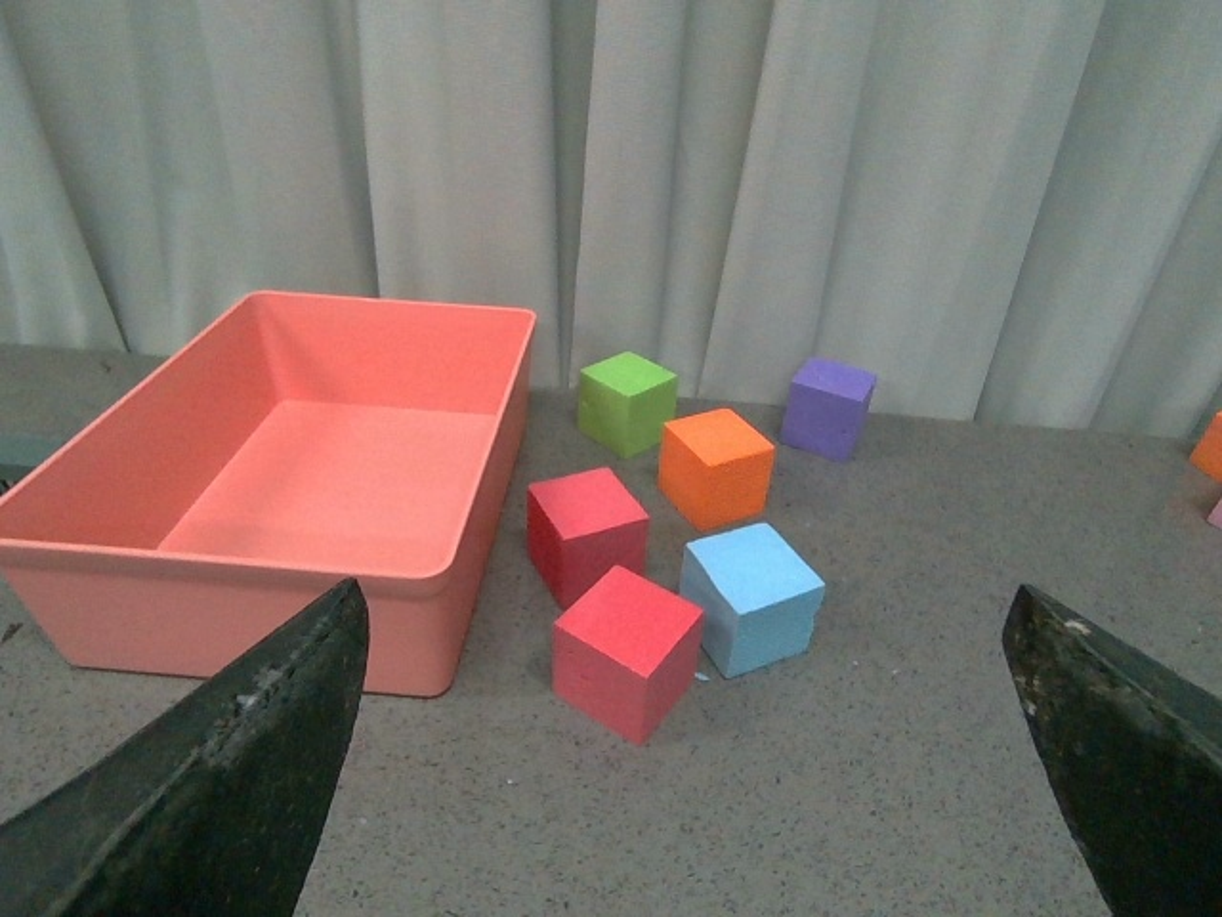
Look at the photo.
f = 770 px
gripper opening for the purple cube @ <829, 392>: 2.6 inches
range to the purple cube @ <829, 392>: 24.9 inches
